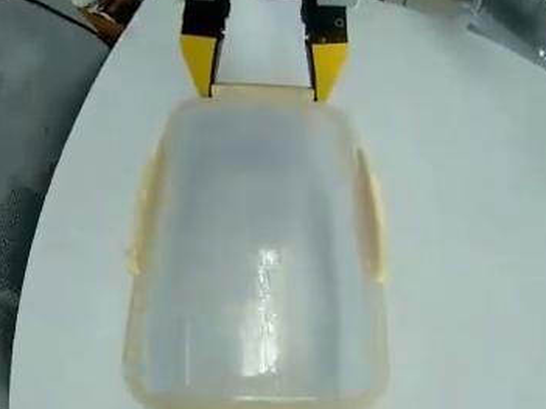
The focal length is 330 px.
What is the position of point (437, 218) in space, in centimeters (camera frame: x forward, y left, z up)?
(26.3, -14.5, -0.7)

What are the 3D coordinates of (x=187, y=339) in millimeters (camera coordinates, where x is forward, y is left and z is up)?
(162, 46, -73)

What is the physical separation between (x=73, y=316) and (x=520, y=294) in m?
0.373

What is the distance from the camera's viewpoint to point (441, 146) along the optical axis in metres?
0.316

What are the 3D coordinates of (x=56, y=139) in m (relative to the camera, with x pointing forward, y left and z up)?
(0.289, 0.224, 0.079)

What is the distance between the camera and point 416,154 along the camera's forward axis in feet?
0.989

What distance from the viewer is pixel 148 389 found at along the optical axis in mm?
152

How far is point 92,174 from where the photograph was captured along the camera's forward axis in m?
0.250

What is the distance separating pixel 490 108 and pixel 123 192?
18.89 inches

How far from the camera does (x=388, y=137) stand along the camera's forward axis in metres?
0.308

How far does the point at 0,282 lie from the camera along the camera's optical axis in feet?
0.642

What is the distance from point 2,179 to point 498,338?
17.96 inches

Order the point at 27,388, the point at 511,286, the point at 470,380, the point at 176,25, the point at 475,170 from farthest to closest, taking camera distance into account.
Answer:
the point at 176,25 > the point at 475,170 > the point at 511,286 > the point at 470,380 > the point at 27,388

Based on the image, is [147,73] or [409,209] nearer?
[409,209]

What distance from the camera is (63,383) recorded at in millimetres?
159

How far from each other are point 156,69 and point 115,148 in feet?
0.415

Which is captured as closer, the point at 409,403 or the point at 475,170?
the point at 409,403

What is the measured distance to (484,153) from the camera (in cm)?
32.6

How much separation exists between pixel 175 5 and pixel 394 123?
1.273 ft

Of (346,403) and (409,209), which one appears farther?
(409,209)

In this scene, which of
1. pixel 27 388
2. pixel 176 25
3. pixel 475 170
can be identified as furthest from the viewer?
pixel 176 25

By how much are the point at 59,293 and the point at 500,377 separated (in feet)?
1.144

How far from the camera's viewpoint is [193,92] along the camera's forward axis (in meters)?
0.315
